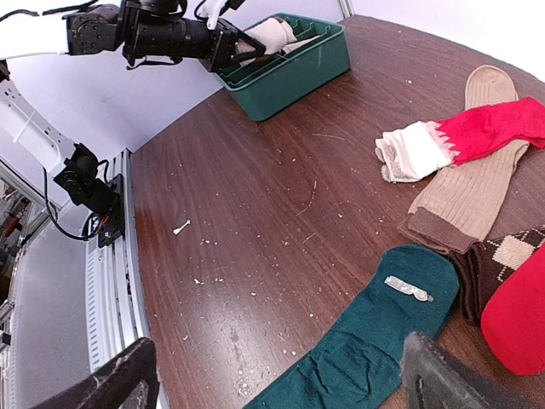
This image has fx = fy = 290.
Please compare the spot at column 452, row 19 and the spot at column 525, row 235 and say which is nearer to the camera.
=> spot at column 525, row 235
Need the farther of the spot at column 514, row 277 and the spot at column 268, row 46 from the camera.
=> spot at column 268, row 46
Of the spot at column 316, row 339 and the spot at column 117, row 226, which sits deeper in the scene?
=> spot at column 117, row 226
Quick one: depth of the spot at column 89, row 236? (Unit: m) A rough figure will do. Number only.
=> 0.50
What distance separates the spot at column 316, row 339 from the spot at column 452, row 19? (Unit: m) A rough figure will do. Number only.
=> 0.59
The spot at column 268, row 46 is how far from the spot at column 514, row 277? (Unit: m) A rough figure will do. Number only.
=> 0.44
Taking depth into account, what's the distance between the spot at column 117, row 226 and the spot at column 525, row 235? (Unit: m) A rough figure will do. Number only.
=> 0.60
